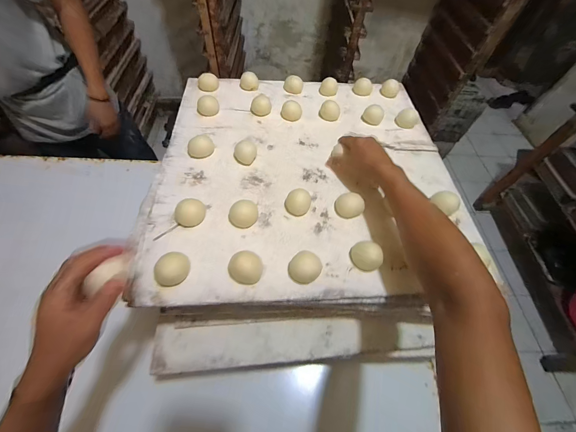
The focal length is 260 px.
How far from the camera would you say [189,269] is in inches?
15.02

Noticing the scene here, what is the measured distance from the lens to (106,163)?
0.852 meters

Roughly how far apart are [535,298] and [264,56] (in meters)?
2.239

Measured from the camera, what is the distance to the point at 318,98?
65.2 centimetres

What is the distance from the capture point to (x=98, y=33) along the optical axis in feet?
4.780

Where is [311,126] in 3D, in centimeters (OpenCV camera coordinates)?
(5.4, -20.6, 58.7)

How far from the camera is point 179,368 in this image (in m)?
0.428

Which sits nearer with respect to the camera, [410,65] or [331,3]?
[331,3]

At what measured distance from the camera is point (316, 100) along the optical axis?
647 mm

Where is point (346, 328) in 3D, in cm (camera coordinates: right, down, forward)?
(10.8, 20.6, 47.0)

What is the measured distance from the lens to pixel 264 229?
0.432 m

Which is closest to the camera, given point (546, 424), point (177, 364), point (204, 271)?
point (204, 271)

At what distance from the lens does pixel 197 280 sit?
1.249ft

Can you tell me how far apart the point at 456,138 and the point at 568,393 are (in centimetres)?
161.6

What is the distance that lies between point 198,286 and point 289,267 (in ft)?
0.449

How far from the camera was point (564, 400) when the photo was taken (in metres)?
1.219

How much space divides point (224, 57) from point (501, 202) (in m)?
1.916

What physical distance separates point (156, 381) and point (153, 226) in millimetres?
358

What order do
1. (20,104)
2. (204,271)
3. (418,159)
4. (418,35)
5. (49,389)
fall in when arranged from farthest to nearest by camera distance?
(418,35) > (20,104) > (418,159) > (204,271) > (49,389)

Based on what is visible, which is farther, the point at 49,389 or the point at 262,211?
the point at 262,211

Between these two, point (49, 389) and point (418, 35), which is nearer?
point (49, 389)

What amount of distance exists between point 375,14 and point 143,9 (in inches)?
56.90

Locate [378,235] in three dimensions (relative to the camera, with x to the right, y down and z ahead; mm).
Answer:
(160, 34, 454)
